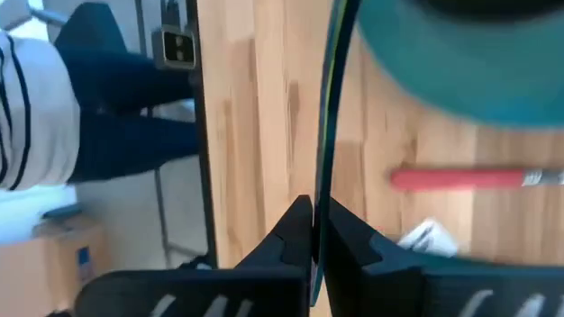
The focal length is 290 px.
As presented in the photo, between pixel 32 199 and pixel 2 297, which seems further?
pixel 32 199

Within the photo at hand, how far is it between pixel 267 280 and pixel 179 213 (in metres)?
1.791

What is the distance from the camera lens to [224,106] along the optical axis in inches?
15.02

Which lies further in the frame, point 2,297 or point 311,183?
point 2,297

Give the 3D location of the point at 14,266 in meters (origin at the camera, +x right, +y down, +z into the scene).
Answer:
(-1.775, 0.716, 1.978)

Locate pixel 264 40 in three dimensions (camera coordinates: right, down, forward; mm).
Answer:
(-20, -133, 331)

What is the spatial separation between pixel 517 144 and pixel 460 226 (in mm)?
79

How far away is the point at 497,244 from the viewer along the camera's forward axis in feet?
0.755

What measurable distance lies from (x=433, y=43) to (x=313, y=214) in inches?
8.07

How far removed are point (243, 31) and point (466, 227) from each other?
307mm

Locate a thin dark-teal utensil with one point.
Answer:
(331,95)

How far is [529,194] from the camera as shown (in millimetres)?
214

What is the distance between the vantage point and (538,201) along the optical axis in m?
0.211

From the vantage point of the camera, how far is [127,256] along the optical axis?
85.16 inches

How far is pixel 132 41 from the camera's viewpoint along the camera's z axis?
5.566ft

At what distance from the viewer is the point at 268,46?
1.082ft

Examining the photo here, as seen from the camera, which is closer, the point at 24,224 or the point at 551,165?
the point at 551,165

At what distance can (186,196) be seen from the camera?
163.5 cm
